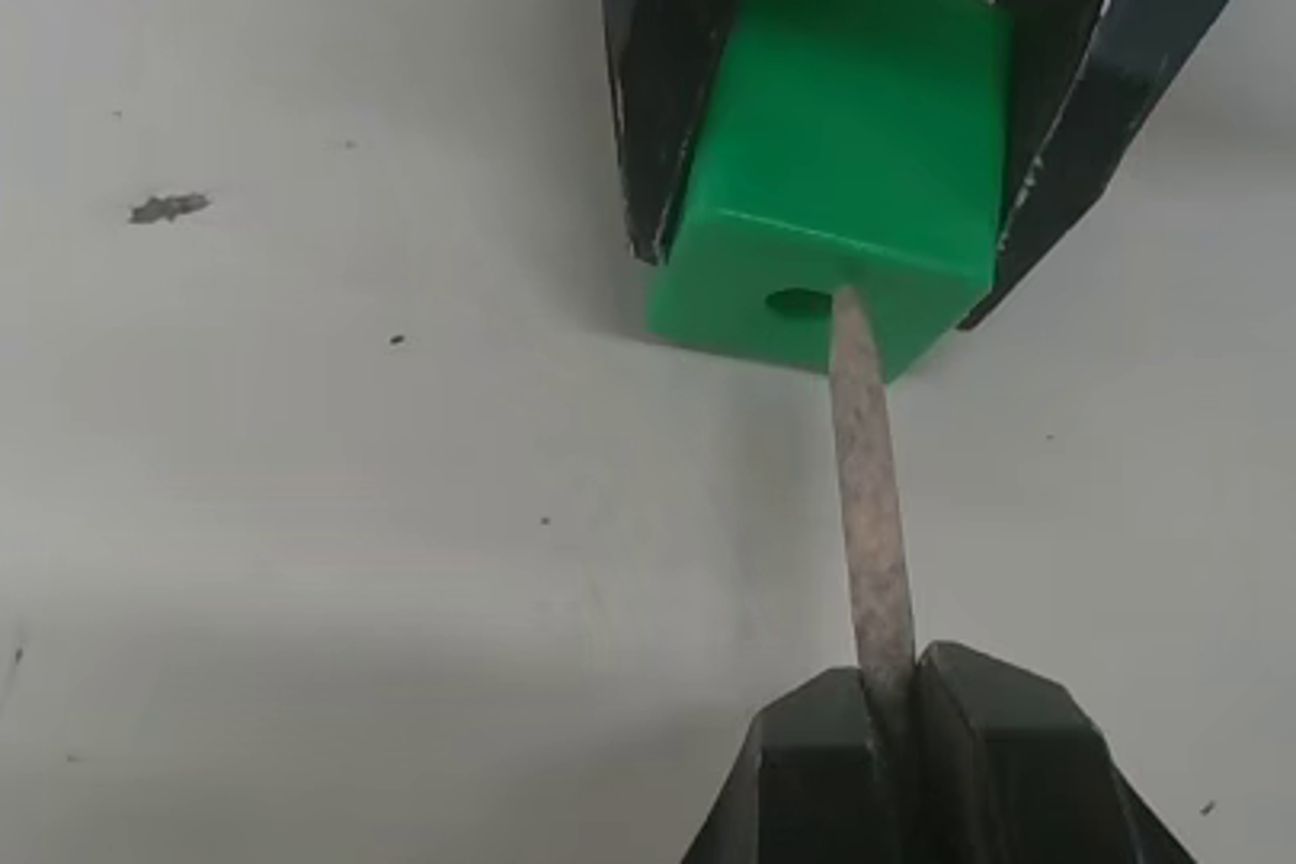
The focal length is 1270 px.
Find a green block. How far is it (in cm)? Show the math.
Pixel: (852, 142)
Opposite edges: (702, 133), (996, 222)
Size in the image = √((996 - 702)² + (222 - 133)²) = 307 px
Physical size ≈ 2.7 cm
Depth = focal length × physical size / size in the image = 1270 × 2.7 / 307 = 11.2 cm
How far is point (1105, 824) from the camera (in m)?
0.07
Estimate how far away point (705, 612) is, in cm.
12.2
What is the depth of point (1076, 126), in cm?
10.6
